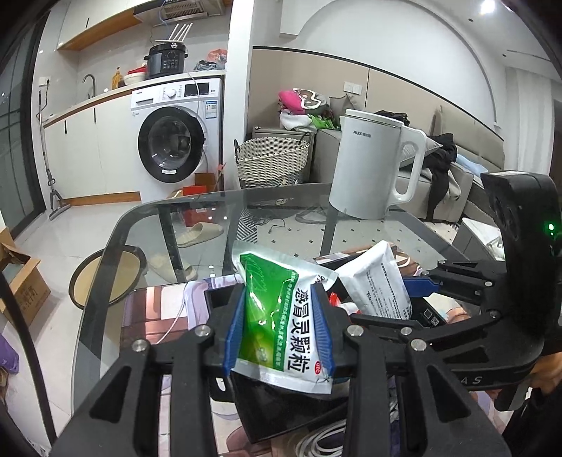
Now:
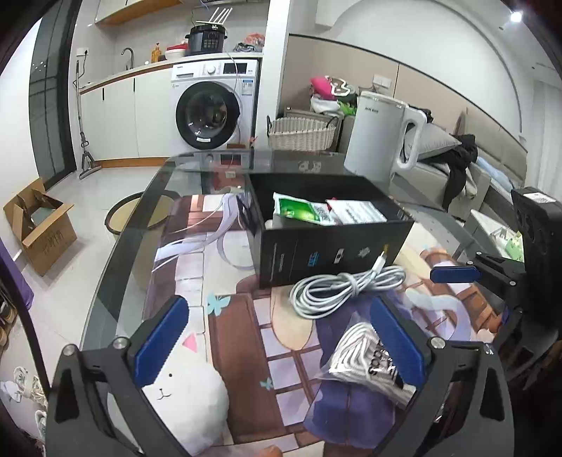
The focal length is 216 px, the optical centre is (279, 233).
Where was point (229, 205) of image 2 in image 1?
[194, 304]
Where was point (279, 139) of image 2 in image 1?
[250, 164]
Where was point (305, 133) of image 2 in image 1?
[277, 156]
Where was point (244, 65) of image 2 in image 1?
[206, 85]
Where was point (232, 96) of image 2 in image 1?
[195, 121]
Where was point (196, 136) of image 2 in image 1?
[161, 168]
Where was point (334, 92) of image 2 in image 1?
[304, 105]
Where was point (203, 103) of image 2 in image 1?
[166, 131]
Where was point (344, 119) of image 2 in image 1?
[317, 133]
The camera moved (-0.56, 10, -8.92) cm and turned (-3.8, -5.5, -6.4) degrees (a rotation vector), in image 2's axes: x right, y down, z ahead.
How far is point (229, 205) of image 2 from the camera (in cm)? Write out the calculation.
In image 1: (194, 304)
Lens distortion: too large to triangulate
Depth ≈ 33.3 cm
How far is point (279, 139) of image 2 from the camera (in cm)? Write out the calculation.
In image 1: (250, 164)
Lens distortion: too large to triangulate
Depth ≈ 112.4 cm
